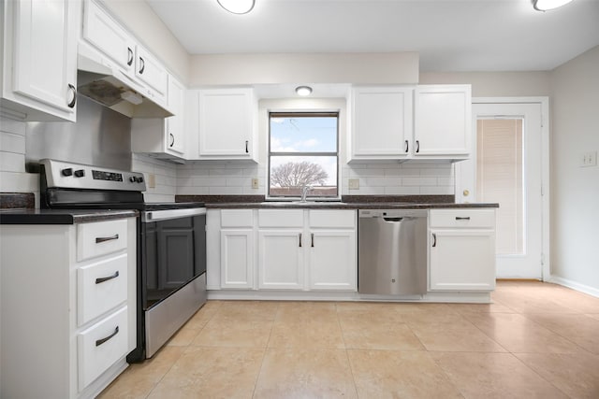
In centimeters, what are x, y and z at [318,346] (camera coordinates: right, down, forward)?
(12, 91, 183)

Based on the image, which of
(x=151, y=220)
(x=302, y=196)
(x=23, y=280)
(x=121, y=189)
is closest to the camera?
(x=23, y=280)

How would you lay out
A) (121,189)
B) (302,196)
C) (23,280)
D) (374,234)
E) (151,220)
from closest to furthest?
(23,280) < (151,220) < (121,189) < (374,234) < (302,196)

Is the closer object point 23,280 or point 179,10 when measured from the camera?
point 23,280

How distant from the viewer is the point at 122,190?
7.28 ft

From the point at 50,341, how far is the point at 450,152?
316cm

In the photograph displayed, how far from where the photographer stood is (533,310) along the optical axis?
8.08 ft

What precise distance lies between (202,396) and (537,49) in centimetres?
399

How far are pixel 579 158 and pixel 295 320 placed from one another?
3295 mm

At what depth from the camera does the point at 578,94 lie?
3041mm

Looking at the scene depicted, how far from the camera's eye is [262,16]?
7.77 ft

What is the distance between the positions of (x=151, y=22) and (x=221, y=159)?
1.25 metres

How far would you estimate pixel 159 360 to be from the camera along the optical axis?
5.48 feet

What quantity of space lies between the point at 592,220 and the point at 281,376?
3355 mm

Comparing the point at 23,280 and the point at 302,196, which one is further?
the point at 302,196

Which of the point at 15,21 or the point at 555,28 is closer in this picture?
the point at 15,21

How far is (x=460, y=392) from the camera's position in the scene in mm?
1388

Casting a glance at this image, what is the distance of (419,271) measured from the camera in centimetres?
259

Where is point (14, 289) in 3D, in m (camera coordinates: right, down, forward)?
(-1.11, 0.35, 1.15)

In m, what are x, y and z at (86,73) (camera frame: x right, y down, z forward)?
(-1.17, -0.70, 1.62)

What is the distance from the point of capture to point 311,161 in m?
3.42

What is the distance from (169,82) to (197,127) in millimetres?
497

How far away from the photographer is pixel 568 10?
2330mm
